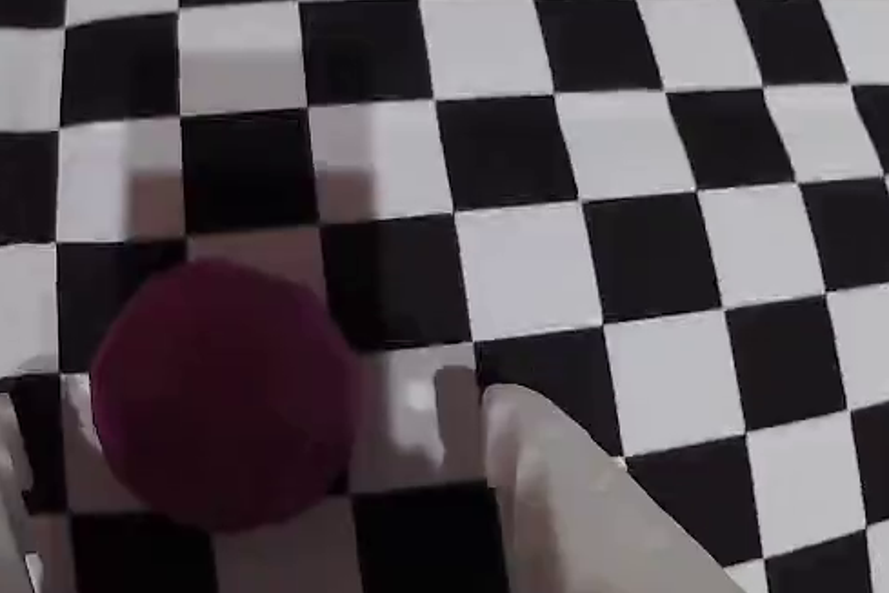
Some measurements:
Measure the width of the pink ball near (224, 371) from the image. -> 33mm.
Give me the range from the camera to the pink ball near (224, 371). -> 113mm.
